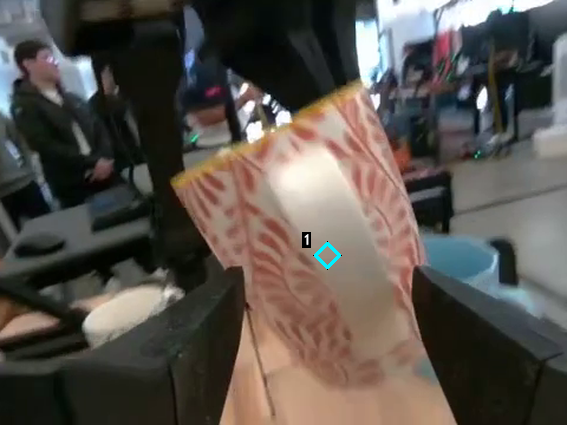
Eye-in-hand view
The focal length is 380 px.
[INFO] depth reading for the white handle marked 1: 12 cm
